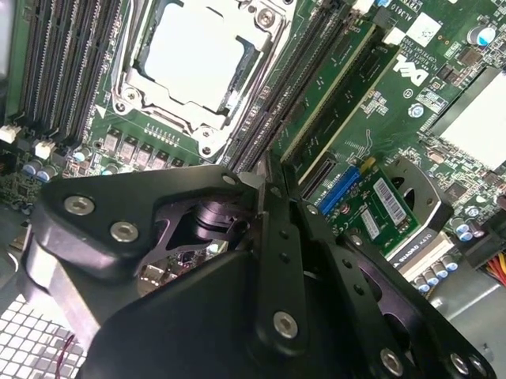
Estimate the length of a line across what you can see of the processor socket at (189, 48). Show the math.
Physical size ≈ 6.9 cm
Endpoints: (138, 22), (261, 85)
Apparent size = √((261 - 138)² + (85 - 22)²) = 138 px
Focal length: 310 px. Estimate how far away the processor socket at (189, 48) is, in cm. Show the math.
Depth = focal length · physical size / apparent size = 310 · 6.9 / 138 = 15.5 cm
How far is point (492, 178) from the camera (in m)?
0.195
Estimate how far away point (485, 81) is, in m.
0.159
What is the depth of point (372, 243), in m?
0.152
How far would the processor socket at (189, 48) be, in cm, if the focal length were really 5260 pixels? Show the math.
Depth = focal length · physical size / apparent size = 5260 · 6.9 / 138 = 263.0 cm
